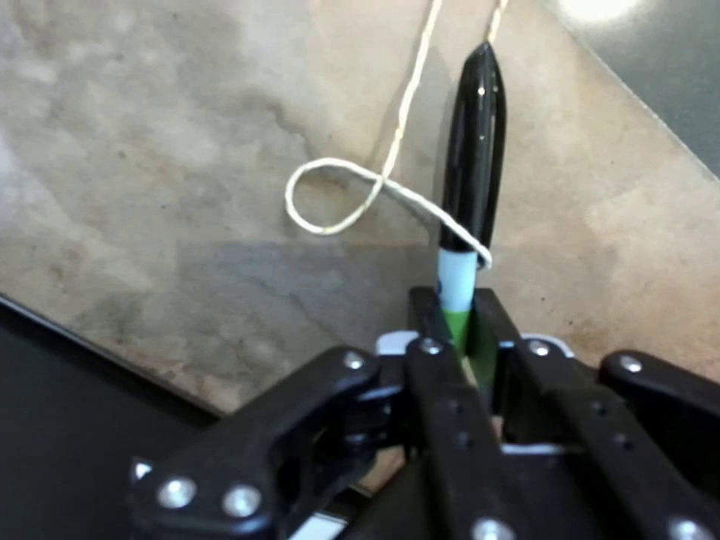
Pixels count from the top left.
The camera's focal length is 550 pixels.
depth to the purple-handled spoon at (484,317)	purple-handled spoon not visible
depth at the spot at pixel (171,42)	15 cm
